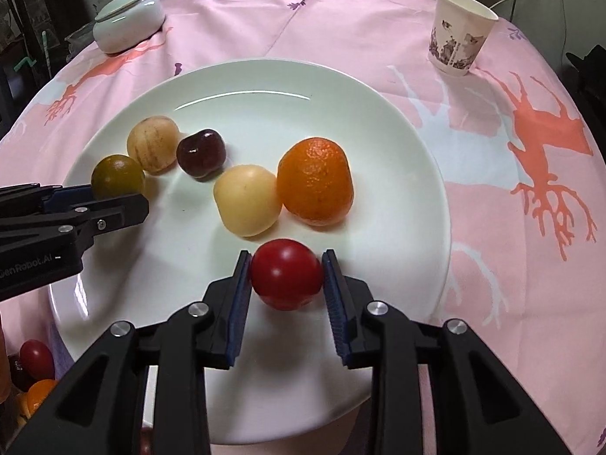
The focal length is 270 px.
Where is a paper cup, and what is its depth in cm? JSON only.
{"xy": [463, 24], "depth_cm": 18.0}
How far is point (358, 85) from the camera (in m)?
0.179
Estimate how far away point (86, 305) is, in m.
0.124
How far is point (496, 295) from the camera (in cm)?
11.6
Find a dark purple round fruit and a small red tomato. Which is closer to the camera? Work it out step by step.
Dark purple round fruit: at (201, 154), depth ≈ 16.4 cm
Small red tomato: at (286, 271), depth ≈ 10.1 cm
Comparison: 10.1 < 16.4
Closer to the camera: small red tomato
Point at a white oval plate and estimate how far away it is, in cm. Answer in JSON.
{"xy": [288, 383], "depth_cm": 10.3}
